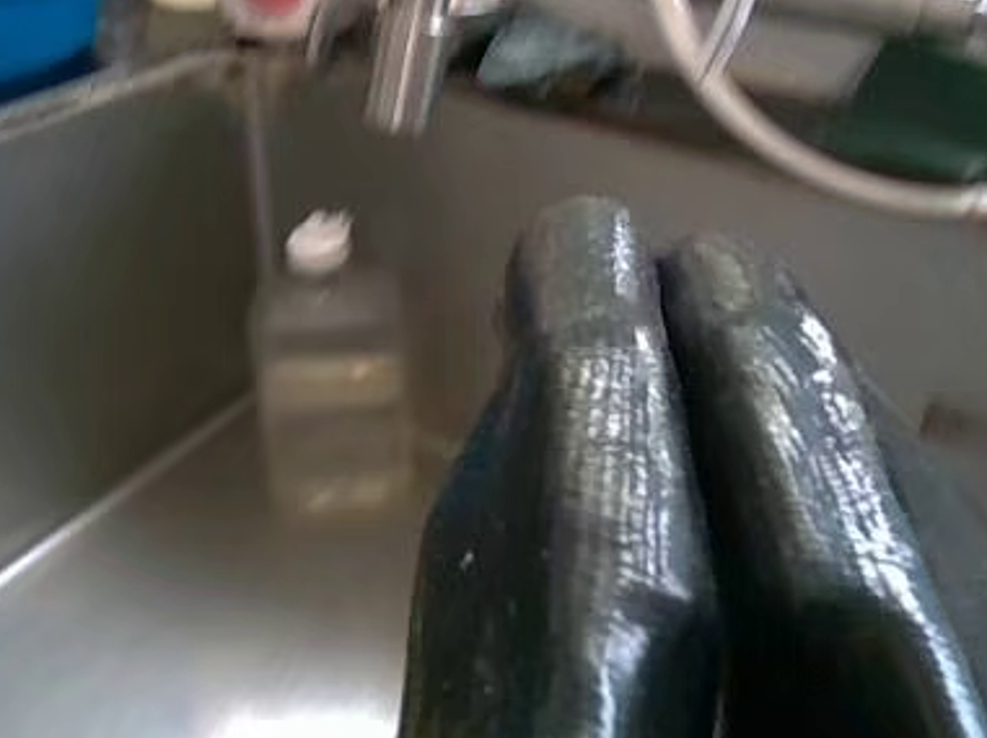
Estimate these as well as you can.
- How wide is the bottle at 330,361 from the gripper's point of view (centimetres)? Round it. Digits only.
= 7
